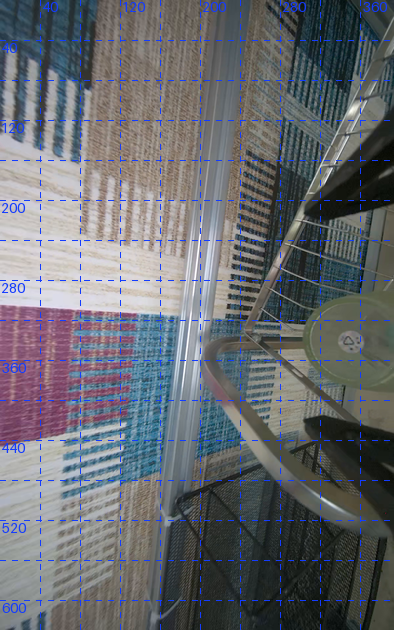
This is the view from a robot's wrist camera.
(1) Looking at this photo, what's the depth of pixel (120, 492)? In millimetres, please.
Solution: 275 millimeters
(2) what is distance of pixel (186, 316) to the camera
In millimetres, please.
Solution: 264 millimeters
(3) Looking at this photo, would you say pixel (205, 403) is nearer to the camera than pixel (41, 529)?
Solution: no
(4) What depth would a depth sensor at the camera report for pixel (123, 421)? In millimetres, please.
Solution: 267 millimeters
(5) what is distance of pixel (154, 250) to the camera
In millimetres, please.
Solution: 264 millimeters
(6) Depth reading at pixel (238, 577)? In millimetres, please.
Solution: 396 millimeters
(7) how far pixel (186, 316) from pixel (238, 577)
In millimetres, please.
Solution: 493 millimeters
